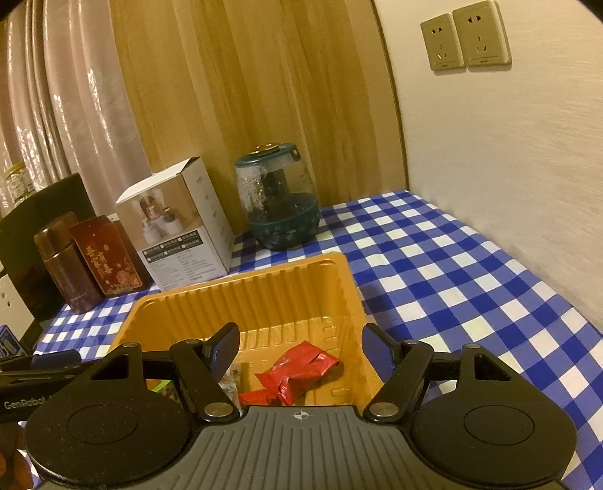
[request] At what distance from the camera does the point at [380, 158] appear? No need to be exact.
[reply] about 53 cm
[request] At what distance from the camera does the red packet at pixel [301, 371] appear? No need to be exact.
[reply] about 23 cm
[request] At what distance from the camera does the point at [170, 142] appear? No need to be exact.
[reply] about 45 cm
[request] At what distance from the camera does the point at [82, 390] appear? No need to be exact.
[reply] about 5 cm
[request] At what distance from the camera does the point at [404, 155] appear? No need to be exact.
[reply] about 54 cm
